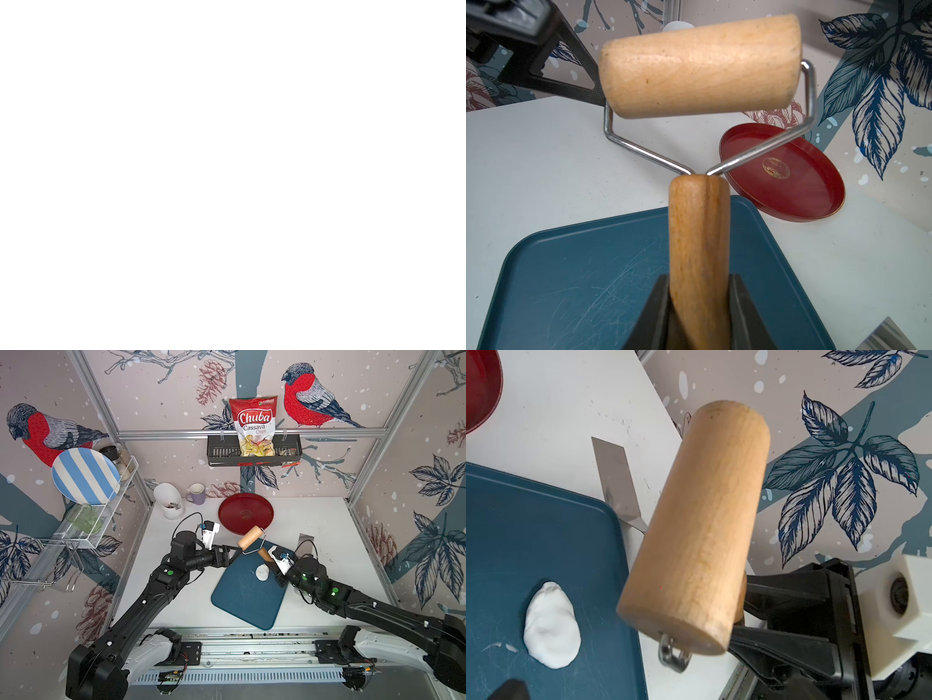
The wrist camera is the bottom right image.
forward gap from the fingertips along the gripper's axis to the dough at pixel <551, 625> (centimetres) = 17.3
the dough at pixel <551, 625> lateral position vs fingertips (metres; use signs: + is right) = -0.110
